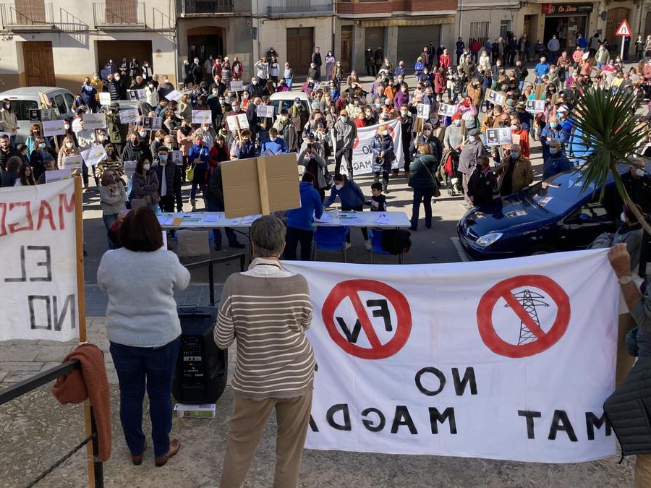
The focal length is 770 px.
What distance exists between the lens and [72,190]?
5587mm

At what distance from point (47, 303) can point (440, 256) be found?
761 cm

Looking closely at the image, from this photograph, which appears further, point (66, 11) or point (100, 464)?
point (66, 11)

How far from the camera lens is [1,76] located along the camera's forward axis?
33.3 metres

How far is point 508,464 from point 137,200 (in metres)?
8.26

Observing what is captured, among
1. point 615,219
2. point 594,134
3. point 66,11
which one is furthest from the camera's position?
point 66,11

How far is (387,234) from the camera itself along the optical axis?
438 inches

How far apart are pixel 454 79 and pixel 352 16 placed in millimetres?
11518

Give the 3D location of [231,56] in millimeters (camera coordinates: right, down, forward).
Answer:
(-4476, -8917, 36317)

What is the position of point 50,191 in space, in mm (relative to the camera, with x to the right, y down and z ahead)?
(-2039, -392, 5625)

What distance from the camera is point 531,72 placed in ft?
124

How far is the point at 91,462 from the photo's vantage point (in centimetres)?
447

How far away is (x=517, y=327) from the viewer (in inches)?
196

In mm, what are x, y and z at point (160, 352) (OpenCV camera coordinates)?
(-1087, 717, 5040)

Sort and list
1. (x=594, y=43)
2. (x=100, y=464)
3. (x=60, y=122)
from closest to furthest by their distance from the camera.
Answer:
1. (x=100, y=464)
2. (x=60, y=122)
3. (x=594, y=43)

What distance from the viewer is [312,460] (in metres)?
5.47

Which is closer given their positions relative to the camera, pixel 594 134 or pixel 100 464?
pixel 100 464

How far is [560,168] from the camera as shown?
13605 mm

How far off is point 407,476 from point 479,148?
1008 centimetres

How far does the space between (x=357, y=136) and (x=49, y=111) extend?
9.42 m

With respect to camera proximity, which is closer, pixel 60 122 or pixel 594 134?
pixel 594 134

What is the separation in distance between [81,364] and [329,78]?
33655 millimetres

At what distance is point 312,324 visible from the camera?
16.4 feet
